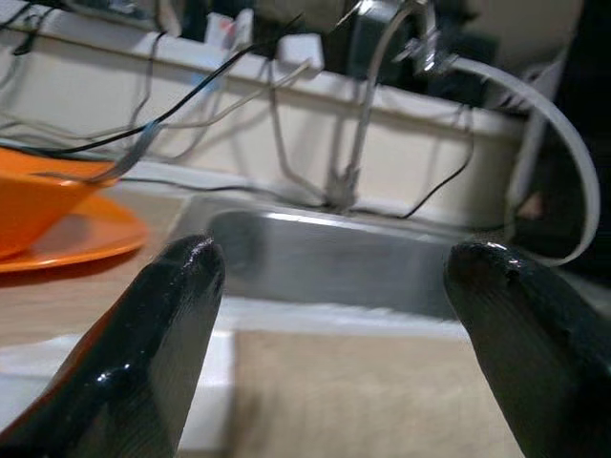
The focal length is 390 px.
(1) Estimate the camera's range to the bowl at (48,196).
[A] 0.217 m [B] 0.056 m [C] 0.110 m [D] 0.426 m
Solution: A
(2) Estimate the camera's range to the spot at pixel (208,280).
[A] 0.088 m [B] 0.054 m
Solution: A
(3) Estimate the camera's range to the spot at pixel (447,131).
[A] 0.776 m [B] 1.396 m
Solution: A
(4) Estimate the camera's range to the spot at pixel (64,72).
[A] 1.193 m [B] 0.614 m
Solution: B
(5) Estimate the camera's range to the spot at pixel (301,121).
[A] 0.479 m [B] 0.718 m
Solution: B
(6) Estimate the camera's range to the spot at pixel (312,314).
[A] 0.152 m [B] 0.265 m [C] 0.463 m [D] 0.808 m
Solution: B
